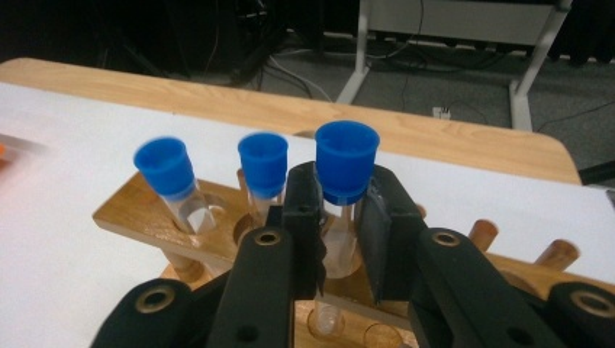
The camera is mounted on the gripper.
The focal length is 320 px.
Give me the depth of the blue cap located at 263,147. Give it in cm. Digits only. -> 10
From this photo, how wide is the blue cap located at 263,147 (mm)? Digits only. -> 14
